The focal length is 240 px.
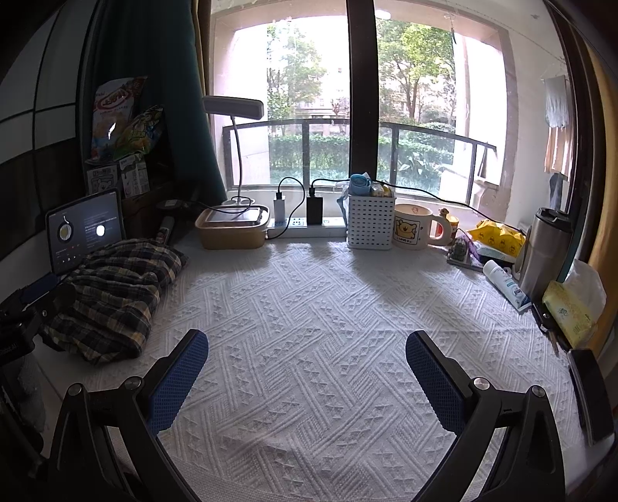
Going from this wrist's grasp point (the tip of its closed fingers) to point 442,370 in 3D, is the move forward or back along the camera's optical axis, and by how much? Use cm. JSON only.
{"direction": "back", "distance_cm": 5.6}

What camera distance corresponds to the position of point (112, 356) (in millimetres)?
216

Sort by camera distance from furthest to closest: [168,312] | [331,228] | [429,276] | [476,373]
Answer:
[331,228] > [429,276] > [168,312] > [476,373]

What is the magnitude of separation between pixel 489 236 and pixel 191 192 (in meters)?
0.703

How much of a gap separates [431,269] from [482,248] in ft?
0.429

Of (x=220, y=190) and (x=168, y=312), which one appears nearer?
(x=168, y=312)

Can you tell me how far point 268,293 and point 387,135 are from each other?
1544mm

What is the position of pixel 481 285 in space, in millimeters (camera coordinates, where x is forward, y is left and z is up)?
(347, -316, -39)

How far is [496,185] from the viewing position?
1482mm

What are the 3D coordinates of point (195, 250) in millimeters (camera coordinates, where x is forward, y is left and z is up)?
(496, 252, 31)

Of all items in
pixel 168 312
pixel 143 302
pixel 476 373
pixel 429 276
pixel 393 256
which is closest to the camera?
pixel 476 373

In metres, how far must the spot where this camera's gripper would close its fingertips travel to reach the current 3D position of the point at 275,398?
0.131

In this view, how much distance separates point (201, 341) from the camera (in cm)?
10.0

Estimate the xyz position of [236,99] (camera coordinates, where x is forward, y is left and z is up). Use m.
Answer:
(0.388, 0.145, 0.339)

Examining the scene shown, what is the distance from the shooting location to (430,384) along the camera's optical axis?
79 mm

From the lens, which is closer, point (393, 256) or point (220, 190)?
point (393, 256)

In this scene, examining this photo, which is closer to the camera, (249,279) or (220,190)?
(249,279)

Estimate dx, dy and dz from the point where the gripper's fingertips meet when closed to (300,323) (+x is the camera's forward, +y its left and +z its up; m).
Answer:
(0.178, 0.009, -0.042)

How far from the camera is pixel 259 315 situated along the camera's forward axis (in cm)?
32.1

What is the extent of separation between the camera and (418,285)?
36.6 centimetres

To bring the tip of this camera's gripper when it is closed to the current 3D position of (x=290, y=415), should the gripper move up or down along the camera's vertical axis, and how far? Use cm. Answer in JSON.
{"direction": "down", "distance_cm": 10.6}

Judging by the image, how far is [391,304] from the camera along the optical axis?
33.3 cm

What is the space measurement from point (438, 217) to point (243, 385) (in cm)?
48.3

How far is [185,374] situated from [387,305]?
0.301 metres

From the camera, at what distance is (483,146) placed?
58.24 inches

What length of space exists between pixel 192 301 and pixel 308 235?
11.90 inches

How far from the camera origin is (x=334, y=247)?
502 millimetres
